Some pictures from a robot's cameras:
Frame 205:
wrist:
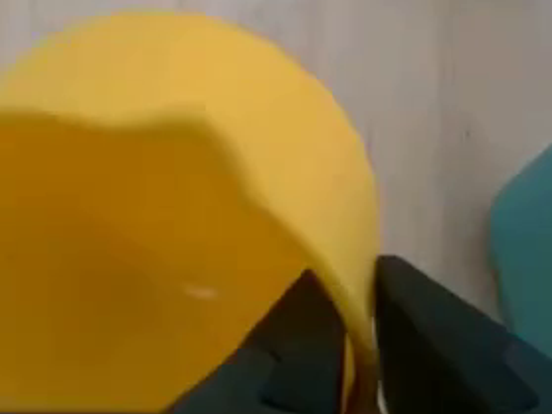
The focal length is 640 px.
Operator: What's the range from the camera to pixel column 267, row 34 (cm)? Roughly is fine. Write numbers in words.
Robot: nineteen centimetres
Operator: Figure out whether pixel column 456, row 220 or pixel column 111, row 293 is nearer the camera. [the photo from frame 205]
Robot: pixel column 111, row 293
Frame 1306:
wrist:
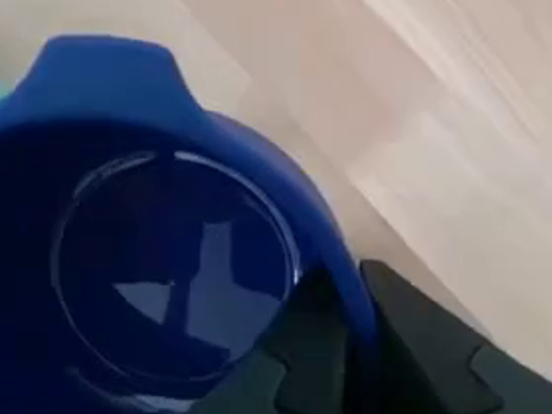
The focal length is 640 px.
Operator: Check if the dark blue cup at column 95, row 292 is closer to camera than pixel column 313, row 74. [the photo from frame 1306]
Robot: yes
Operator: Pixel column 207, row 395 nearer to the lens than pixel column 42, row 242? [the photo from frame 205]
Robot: yes
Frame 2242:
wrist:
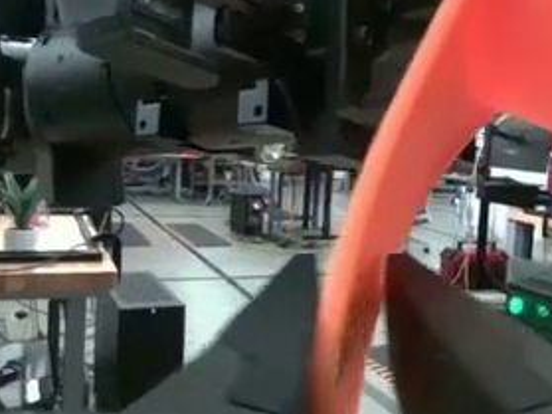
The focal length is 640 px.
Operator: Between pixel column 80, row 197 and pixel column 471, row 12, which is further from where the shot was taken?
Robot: pixel column 80, row 197
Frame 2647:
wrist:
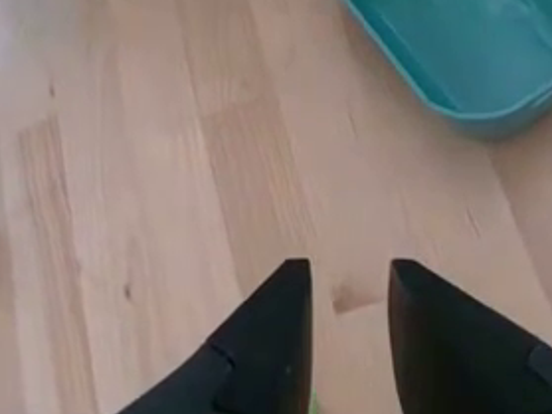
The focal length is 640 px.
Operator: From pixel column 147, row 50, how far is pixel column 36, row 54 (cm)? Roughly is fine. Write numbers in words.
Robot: nine centimetres
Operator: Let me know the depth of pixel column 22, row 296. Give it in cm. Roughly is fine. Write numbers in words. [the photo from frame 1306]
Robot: twelve centimetres
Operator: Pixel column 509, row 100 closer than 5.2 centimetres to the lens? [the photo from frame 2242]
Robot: no
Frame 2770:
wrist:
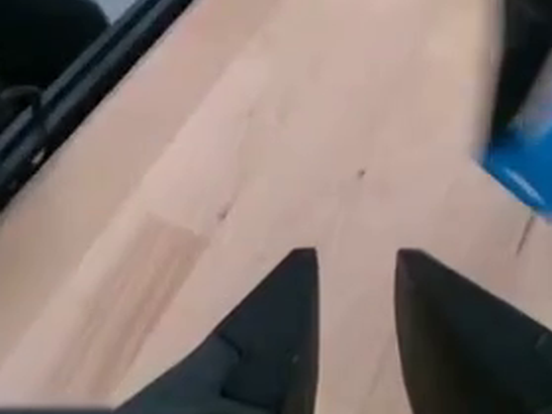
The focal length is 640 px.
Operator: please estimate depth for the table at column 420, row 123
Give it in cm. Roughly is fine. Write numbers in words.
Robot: thirty-five centimetres
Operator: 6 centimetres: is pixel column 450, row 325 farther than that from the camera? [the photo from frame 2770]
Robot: yes
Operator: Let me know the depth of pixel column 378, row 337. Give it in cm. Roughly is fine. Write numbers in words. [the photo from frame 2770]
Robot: twenty-eight centimetres
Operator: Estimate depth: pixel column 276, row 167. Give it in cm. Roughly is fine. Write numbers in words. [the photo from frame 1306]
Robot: eight centimetres
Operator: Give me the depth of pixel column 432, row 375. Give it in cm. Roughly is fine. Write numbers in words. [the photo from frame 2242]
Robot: nine centimetres
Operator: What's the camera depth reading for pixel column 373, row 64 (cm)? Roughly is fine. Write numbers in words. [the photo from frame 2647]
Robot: thirty-four centimetres
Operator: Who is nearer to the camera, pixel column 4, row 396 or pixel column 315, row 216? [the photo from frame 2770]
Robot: pixel column 4, row 396
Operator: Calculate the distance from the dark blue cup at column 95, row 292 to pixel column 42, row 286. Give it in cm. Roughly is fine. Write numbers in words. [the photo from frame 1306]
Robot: one centimetre
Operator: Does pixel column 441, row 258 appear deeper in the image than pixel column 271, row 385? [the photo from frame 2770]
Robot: yes
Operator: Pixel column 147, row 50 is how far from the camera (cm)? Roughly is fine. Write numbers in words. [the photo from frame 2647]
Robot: thirty-nine centimetres
